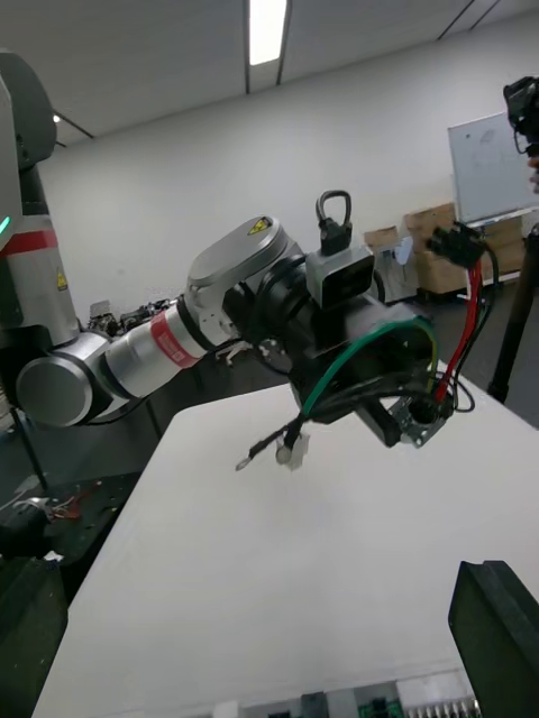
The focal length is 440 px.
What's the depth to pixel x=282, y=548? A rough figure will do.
Looks like 58 cm.
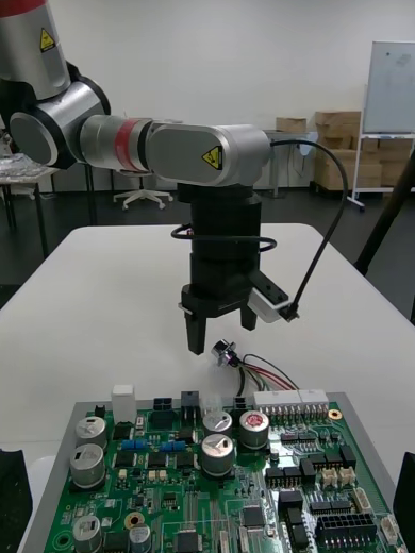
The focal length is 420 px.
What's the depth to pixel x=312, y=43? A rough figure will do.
Looks like 504 cm.
